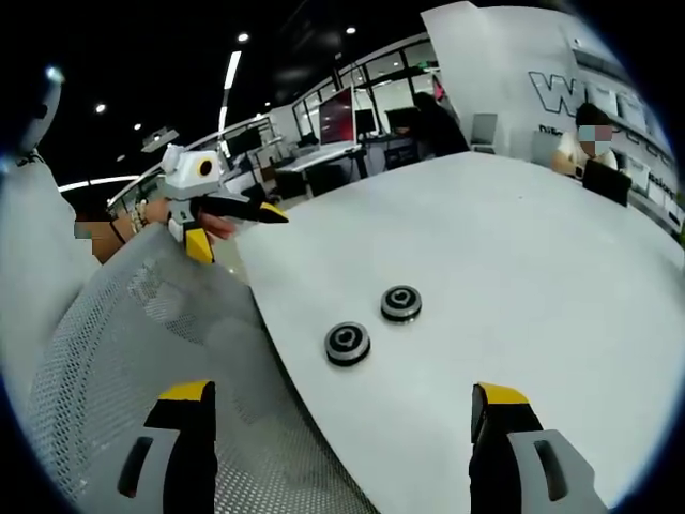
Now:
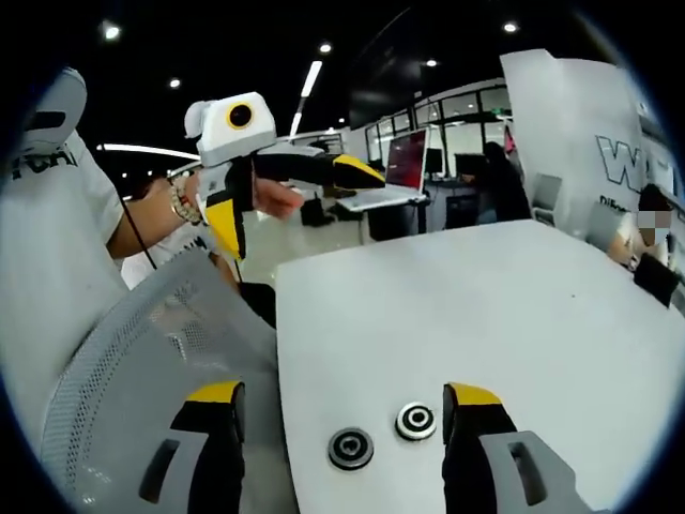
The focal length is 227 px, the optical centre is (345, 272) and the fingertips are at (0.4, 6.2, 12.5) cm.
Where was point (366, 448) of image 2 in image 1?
[361, 336]
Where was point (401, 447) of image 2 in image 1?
[392, 330]
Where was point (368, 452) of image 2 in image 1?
[364, 339]
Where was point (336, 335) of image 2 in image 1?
[306, 265]
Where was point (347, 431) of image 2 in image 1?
[339, 326]
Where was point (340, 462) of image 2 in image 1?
[339, 356]
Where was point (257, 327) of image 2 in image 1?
[230, 281]
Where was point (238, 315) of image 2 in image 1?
[210, 272]
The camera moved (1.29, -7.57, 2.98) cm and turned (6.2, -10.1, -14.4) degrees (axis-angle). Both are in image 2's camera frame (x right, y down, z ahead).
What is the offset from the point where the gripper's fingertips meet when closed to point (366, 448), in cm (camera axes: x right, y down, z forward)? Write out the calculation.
In image 1: (361, 336)
Lens distortion: too large to triangulate
Estimated depth ≈ 15.9 cm
Right of the camera ≈ 1.9 cm
Down from the camera ≈ 16.0 cm
Offset = (right, down, depth) − fingertips = (1.9, 16.0, 15.9) − (0.4, 6.2, 12.5) = (1.5, 9.8, 3.4) cm
Would closing now pinch that exact spot? no
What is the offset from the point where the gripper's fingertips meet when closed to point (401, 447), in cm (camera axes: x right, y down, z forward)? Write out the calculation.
In image 1: (392, 330)
Lens distortion: too large to triangulate
Estimated depth ≈ 16.8 cm
Right of the camera ≈ 5.6 cm
Down from the camera ≈ 17.1 cm
Offset = (right, down, depth) − fingertips = (5.6, 17.1, 16.8) − (0.4, 6.2, 12.5) = (5.2, 10.9, 4.3) cm
Would closing now pinch that exact spot? no
